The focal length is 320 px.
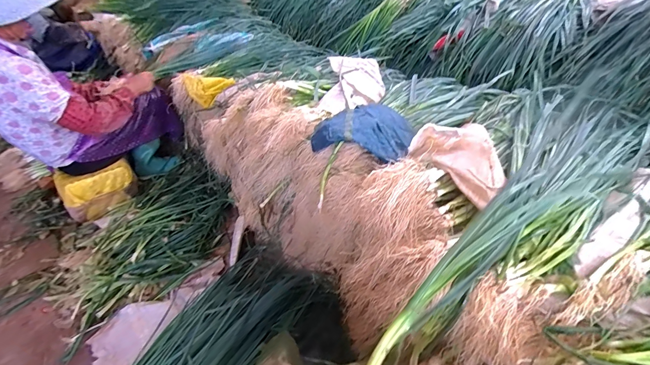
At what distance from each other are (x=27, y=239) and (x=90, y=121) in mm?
683

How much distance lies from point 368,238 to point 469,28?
129.4 cm

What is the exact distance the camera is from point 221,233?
1297 mm

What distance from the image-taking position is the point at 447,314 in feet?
1.734

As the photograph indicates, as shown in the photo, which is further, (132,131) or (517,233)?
(132,131)

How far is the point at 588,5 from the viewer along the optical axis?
1321mm

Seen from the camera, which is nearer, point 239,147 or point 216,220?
point 239,147

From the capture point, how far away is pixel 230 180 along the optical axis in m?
1.301

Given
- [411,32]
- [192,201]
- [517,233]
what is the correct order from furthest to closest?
[411,32] > [192,201] > [517,233]

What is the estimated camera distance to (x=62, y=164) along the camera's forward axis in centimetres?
130.2

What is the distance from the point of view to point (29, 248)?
1.364 m

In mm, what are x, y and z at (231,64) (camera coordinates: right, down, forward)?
(-451, -571, 1524)

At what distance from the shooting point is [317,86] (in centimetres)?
104.1

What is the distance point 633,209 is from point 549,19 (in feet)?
3.400

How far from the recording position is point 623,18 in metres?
1.034

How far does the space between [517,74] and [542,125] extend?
56.4 centimetres

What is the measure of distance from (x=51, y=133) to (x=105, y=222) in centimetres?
42.6

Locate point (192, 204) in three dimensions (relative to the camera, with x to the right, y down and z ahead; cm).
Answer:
(-57.4, 9.6, 136.5)

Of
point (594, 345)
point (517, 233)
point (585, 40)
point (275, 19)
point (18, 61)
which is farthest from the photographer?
point (275, 19)

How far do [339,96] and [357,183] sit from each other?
1.370 feet

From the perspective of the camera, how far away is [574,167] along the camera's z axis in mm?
663

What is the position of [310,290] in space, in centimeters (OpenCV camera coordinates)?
(-4.5, 32.9, 96.2)

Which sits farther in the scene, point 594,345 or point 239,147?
point 239,147
